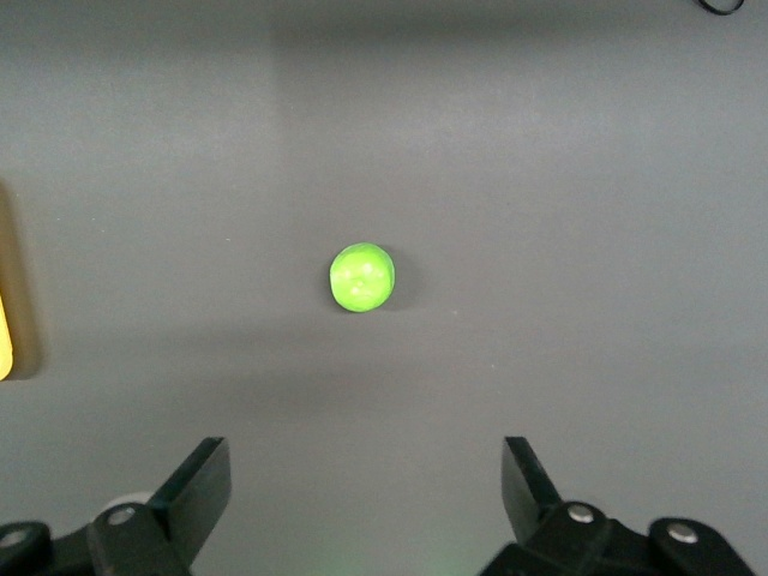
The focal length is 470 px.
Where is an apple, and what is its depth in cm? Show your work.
Location: (361, 277)
Edges: (356, 243), (368, 311)
Apparent span = sqrt((368 - 356)**2 + (311 - 243)**2) = 69 px
Actual span ~ 7.7 cm
Depth = focal length * actual span / apparent span = 470 * 7.7 / 69 = 52.4 cm
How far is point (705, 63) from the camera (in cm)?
51.5
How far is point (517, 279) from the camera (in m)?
0.571
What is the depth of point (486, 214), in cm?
55.4
